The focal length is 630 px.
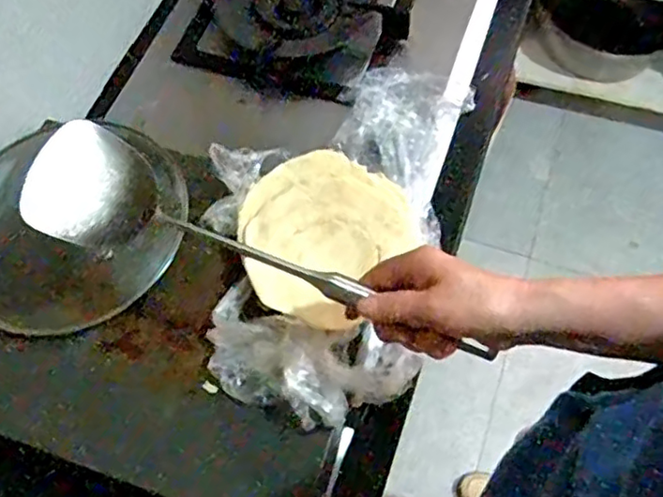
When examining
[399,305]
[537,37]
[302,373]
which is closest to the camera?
[399,305]

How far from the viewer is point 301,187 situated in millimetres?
639

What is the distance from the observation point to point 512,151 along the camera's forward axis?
1.566 metres

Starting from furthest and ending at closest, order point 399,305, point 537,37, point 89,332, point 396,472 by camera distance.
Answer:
1. point 537,37
2. point 396,472
3. point 89,332
4. point 399,305

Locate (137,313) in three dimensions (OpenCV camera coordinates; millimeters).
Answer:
(-201, 67, 645)

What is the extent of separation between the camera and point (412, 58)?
0.839 metres

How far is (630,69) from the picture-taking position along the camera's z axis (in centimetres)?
154.0

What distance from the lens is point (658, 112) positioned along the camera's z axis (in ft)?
5.205

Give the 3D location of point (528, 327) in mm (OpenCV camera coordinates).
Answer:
(134, 54, 430)

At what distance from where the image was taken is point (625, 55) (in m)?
1.504

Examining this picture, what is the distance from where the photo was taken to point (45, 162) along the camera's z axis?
1.576 feet

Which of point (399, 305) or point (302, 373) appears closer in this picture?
point (399, 305)

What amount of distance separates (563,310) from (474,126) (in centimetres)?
44.8

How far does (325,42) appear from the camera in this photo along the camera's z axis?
814mm

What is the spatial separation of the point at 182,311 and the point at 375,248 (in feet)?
0.691

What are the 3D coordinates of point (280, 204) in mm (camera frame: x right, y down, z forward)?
(-50, -43, 622)

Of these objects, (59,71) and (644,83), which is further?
(644,83)

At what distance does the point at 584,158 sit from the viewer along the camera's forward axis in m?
1.567

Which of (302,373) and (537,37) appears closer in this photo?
(302,373)

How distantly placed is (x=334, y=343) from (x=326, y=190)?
0.153m

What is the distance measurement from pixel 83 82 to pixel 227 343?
0.477m

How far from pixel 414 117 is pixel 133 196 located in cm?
37.2

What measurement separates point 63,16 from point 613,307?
75.7 centimetres
